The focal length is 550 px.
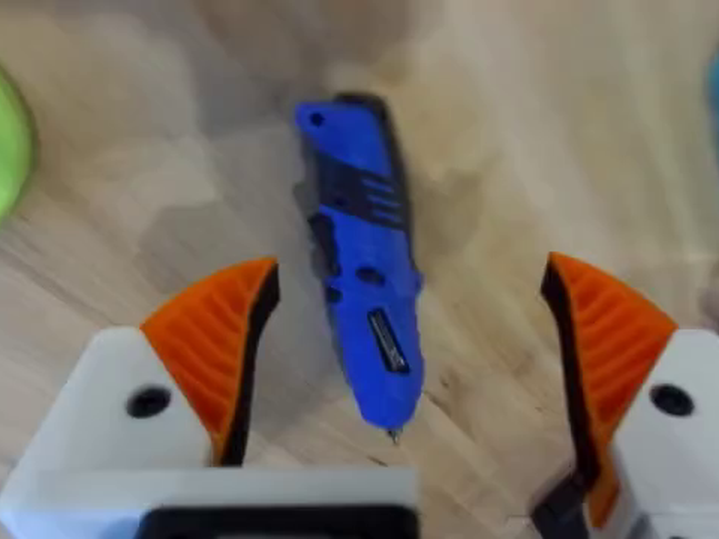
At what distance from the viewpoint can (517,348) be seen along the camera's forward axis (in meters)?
0.403

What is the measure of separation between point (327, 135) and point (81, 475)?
185mm

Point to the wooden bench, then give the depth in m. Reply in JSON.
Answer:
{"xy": [541, 136], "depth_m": 0.332}

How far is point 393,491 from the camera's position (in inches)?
3.84

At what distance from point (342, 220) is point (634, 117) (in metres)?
0.217

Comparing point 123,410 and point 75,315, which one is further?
point 75,315

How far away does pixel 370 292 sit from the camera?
0.291 meters

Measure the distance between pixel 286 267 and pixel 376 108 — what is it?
0.334ft

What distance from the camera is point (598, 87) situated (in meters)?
0.329

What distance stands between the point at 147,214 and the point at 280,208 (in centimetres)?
6.6

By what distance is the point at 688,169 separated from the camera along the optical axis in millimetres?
386

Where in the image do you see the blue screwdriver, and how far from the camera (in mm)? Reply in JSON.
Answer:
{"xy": [363, 255], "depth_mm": 282}

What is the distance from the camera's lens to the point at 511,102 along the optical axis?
1.033ft

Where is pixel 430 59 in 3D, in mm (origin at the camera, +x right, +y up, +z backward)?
(38, 112, -287)

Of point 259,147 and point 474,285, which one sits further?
point 474,285

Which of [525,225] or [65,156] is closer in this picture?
[65,156]

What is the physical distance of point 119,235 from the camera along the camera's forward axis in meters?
0.277

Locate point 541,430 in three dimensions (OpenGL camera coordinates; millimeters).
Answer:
(152, -135, -451)

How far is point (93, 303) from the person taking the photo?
288mm
